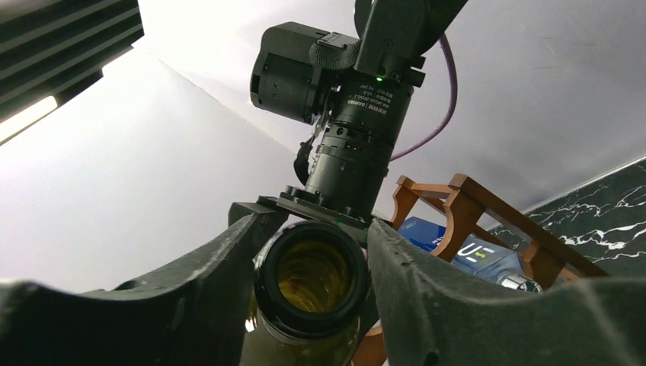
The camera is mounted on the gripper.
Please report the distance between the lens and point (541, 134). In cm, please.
57.2 cm
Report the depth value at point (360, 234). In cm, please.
21.0 cm
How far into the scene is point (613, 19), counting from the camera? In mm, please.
429 mm
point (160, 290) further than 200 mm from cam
No
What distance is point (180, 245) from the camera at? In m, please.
0.728 m
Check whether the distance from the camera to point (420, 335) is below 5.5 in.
Yes
